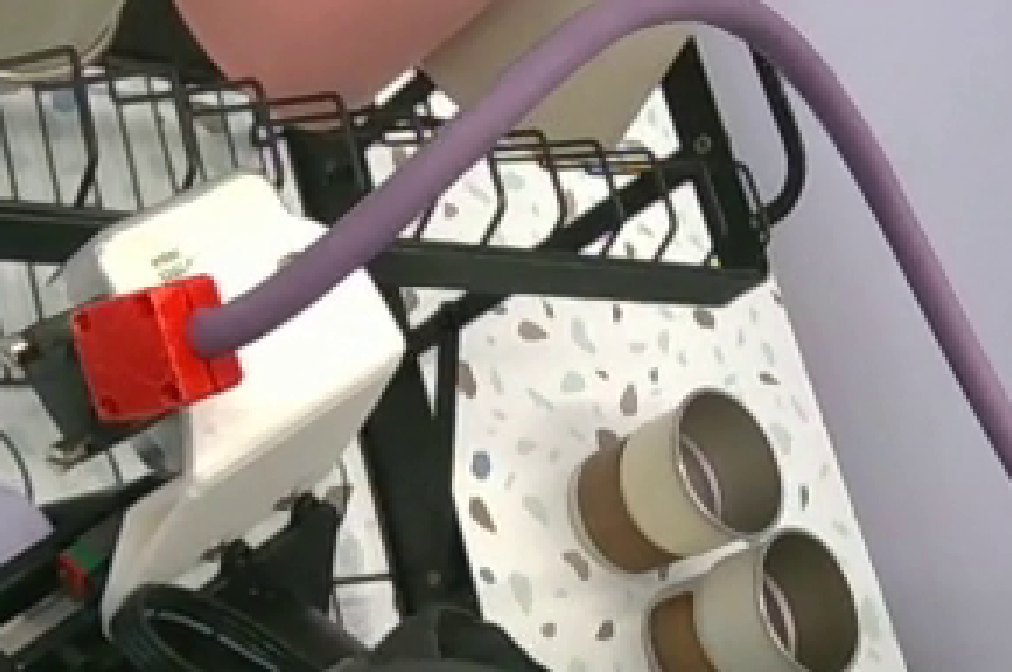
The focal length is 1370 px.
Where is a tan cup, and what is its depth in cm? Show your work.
Position in the image: (768, 624)
Edges: (645, 637), (851, 596)
Span in the image = √((851 − 645)² + (637 − 596)²) = 210 px
Actual span ≈ 10.7 cm
Distance = focal length × actual span / span in the image = 1370 × 10.7 / 210 = 69.8 cm
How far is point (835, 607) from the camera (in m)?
0.70
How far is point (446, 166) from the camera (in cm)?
18.8
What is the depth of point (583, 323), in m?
0.75
